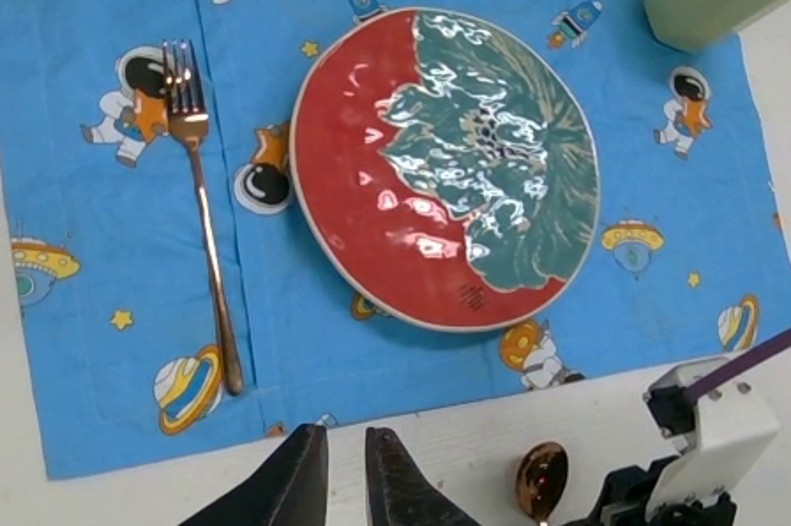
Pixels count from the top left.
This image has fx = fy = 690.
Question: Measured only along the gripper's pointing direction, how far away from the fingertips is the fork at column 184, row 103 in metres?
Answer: 0.307 meters

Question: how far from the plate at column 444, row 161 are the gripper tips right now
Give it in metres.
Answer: 0.348 meters

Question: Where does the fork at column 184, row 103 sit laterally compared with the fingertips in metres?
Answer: left: 0.106 meters

